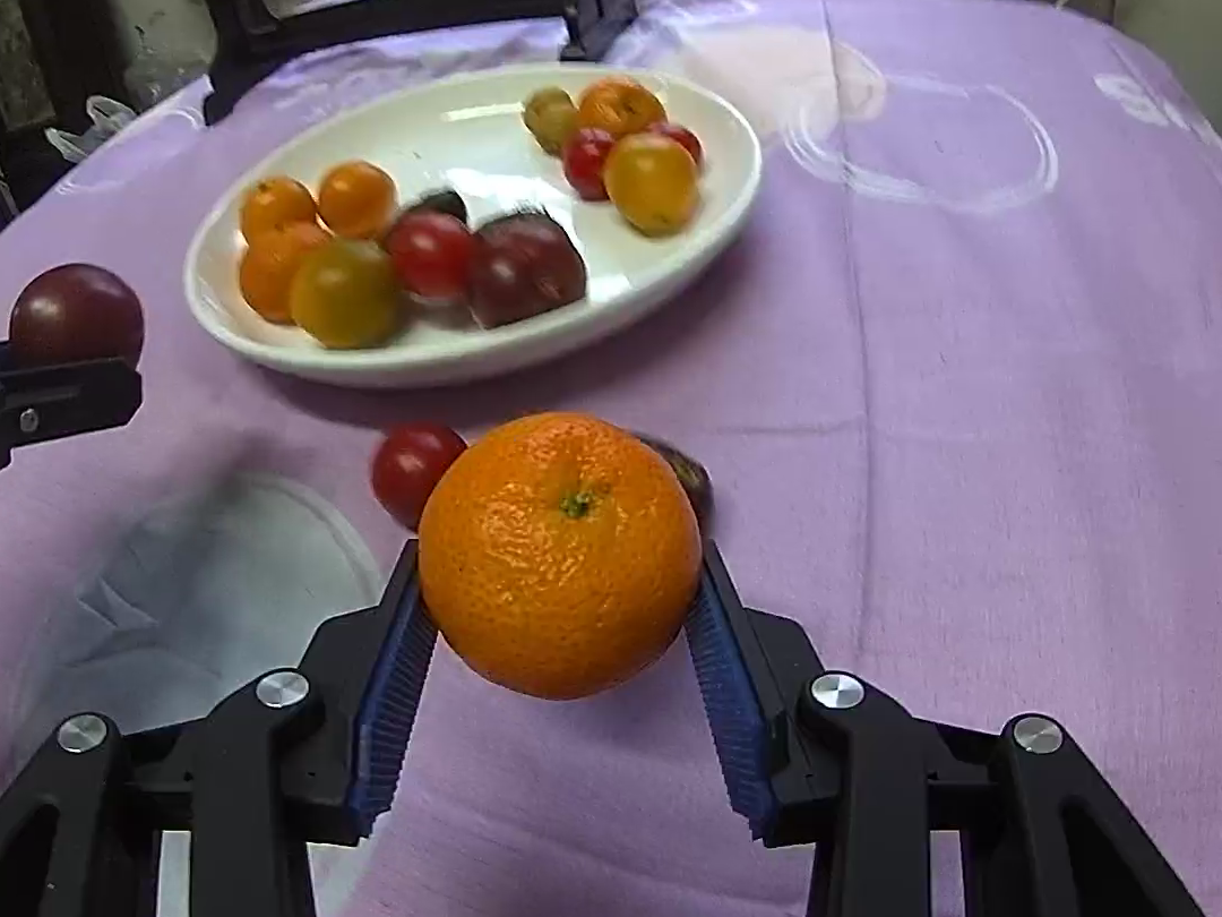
If the camera may only move in a straight line, which of the big mandarin @ 561,553 or the red tomato @ 411,461 is the longer trip to bump?
the red tomato
If a lamp at the camera lit two equally pale objects, which would get less light, the big mandarin @ 561,553 or the red tomato @ 411,461?
the red tomato
To tow the purple cloth @ 1026,400 further from the centre of the photo, which side of it should the rope be tied to, left or right?
right
Pushing it toward the image centre, which direction does the red tomato @ 411,461 go: left or right?
right
